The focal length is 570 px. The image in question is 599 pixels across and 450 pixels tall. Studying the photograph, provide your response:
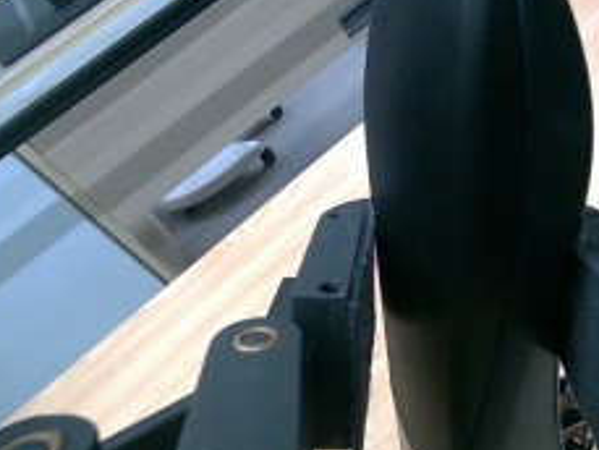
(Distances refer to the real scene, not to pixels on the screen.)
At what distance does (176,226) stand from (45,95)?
109.5 centimetres

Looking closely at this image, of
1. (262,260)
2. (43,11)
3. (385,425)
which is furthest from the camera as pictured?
(43,11)

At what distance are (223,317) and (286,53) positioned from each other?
1255 millimetres

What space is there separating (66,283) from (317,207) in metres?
1.12

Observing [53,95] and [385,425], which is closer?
[385,425]

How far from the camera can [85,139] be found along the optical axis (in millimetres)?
1448

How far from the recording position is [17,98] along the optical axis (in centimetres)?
128.5

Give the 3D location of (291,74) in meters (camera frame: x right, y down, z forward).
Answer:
(-0.017, -0.429, 1.642)

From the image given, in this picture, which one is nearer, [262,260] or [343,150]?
[262,260]

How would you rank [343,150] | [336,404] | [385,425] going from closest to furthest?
[336,404] → [385,425] → [343,150]

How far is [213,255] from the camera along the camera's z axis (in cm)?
57.4

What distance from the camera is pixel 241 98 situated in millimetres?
1606

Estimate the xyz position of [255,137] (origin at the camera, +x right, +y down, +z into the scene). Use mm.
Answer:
(-165, -345, 2293)

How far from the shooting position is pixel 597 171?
0.35 meters

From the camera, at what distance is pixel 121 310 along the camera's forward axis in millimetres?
1557

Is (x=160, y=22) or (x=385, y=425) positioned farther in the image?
(x=160, y=22)

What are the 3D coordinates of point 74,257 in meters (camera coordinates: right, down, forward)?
(-0.524, 0.077, 1.465)

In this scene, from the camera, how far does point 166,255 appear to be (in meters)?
1.73

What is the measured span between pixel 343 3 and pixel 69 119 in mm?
774

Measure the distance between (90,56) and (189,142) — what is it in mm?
392

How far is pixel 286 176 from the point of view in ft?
6.46

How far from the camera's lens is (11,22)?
1853mm

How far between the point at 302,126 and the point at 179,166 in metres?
0.69
